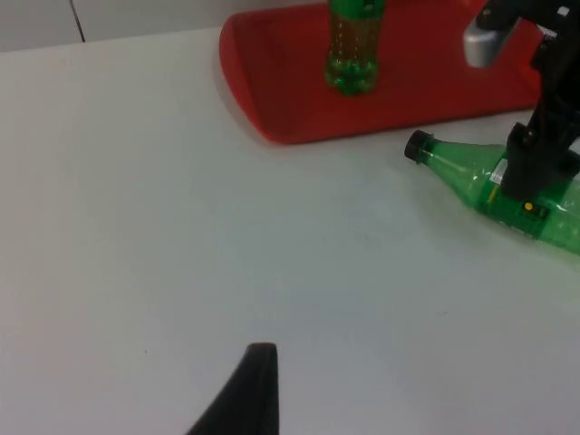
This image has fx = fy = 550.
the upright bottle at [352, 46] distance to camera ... 59.6 cm
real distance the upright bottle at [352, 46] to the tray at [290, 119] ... 10.1 cm
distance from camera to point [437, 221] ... 52.2 cm
